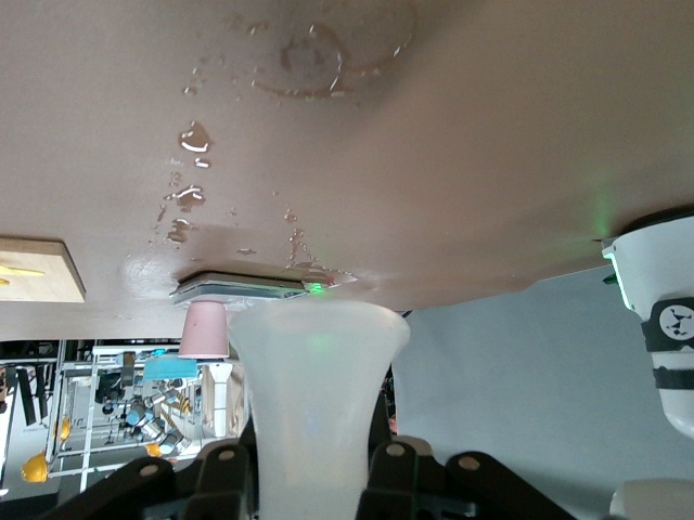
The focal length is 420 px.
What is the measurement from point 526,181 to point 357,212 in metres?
0.16

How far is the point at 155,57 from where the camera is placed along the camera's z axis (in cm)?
20.3

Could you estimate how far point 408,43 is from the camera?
20.2 cm

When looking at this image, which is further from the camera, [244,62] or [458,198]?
[458,198]

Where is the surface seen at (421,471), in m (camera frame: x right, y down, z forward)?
(0.019, 0.056, 0.112)

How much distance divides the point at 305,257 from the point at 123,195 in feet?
0.89

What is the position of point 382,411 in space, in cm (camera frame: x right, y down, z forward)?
(1.1, 5.1, 14.3)

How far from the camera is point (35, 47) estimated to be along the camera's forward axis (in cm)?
19.4

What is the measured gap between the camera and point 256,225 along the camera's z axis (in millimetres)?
449

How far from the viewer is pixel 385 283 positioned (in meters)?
0.81

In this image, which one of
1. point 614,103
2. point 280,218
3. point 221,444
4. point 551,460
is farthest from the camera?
point 551,460

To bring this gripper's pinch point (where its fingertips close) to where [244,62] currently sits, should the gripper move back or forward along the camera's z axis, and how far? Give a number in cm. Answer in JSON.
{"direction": "forward", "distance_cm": 4.5}

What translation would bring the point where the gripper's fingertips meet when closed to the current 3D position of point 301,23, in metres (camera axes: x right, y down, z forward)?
(-0.011, -0.167, 0.023)

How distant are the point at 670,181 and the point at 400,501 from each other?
0.43m

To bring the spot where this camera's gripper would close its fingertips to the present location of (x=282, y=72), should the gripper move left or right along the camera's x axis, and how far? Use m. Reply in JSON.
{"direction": "left", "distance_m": 0.024}

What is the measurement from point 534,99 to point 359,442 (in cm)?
22.3

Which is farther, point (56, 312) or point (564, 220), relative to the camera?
point (56, 312)

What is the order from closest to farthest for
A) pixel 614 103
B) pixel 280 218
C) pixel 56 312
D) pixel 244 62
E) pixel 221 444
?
pixel 221 444 → pixel 244 62 → pixel 614 103 → pixel 280 218 → pixel 56 312

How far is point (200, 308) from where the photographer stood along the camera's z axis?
0.65m

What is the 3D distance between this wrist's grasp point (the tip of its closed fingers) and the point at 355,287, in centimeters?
67.2

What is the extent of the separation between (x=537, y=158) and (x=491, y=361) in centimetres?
154.5

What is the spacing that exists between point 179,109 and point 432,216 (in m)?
0.28

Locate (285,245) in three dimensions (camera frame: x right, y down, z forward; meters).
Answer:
(-0.080, -0.021, 0.528)

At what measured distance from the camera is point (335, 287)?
2.707ft

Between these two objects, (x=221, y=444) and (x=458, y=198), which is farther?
(x=458, y=198)

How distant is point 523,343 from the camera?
159.5 cm

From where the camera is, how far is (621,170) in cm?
35.3
